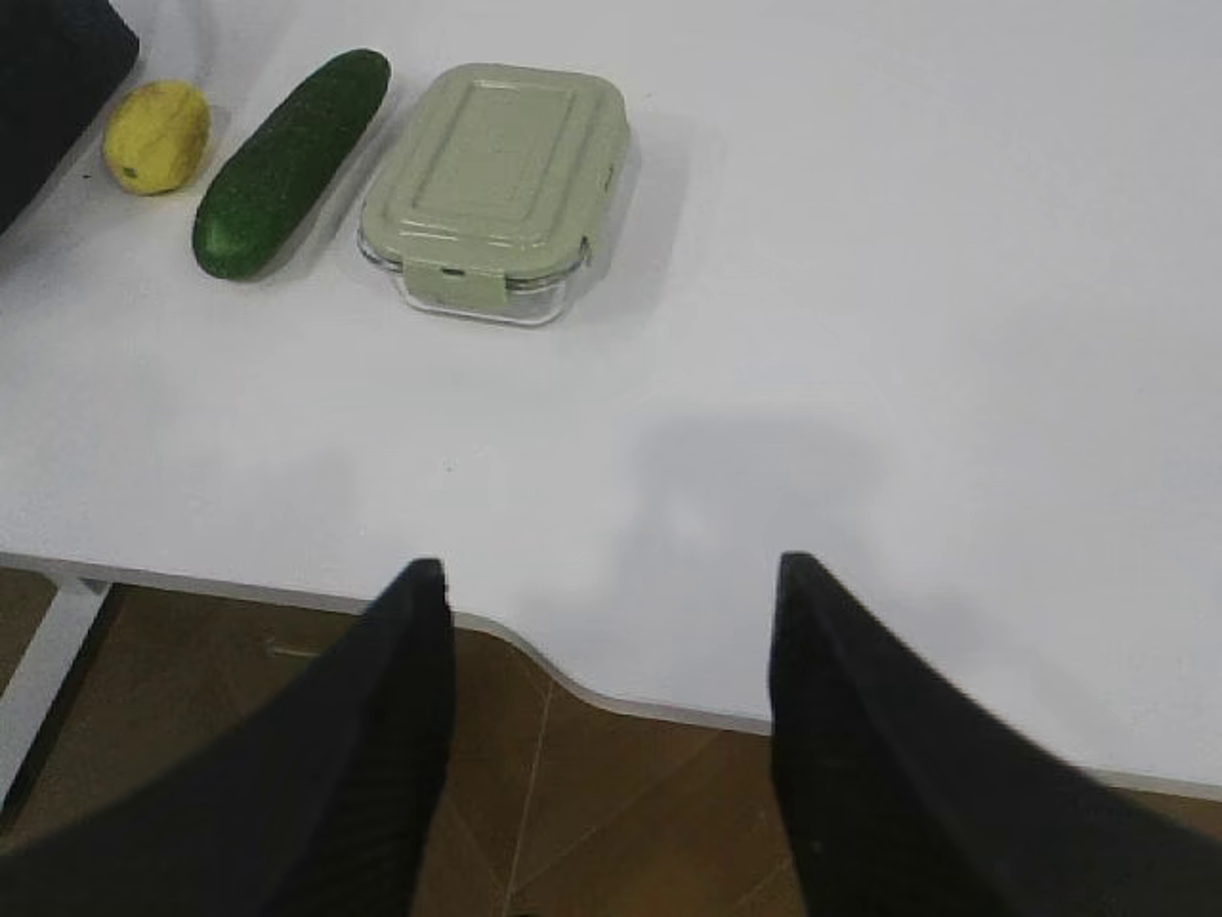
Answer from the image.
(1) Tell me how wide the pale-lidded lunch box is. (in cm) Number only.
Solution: 10.5
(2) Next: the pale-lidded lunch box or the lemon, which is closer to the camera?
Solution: pale-lidded lunch box
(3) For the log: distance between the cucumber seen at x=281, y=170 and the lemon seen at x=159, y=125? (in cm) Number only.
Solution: 8.1
